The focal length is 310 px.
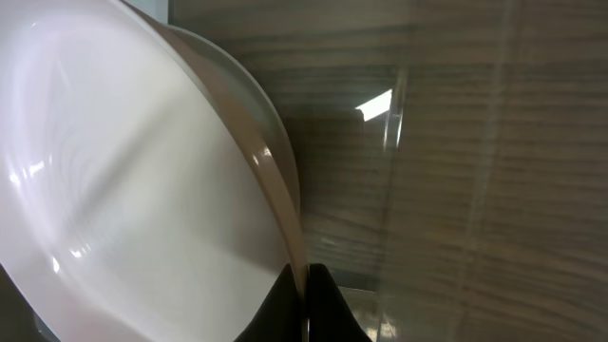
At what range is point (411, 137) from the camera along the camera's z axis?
0.587ft

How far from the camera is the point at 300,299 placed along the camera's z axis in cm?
7.7

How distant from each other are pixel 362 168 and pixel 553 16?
0.128 meters

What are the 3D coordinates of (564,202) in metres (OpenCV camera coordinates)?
(0.148, 0.019, 0.171)

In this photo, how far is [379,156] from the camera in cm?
18.3

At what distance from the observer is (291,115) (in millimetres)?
187

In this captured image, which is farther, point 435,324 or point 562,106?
point 435,324

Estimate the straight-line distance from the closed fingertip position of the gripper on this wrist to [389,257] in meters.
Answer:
0.111

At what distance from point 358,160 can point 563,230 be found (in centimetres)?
12.2

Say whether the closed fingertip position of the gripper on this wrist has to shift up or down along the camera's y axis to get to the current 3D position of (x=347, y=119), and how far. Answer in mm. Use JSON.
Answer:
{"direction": "up", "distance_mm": 65}

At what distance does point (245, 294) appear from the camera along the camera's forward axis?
0.118m

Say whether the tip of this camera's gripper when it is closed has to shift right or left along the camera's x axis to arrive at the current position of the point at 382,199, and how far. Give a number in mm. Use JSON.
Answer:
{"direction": "right", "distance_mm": 49}

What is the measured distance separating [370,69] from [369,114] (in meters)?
0.025

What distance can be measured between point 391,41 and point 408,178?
0.259 feet

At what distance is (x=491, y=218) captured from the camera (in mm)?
178

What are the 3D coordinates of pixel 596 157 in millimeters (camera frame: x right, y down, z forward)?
(160, -7, 166)

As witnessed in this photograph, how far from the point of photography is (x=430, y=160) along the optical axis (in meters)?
0.179

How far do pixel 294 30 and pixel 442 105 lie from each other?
9.6 cm

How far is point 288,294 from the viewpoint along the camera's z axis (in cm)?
7.3

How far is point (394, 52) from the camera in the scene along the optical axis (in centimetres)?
17.5

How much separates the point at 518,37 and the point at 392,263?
145 millimetres

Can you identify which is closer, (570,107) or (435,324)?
(570,107)

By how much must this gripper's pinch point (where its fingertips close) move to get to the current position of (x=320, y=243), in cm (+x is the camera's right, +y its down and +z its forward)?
(1.2, 1.2, 9.9)

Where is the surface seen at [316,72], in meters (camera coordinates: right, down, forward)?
(0.009, -0.057, 0.182)
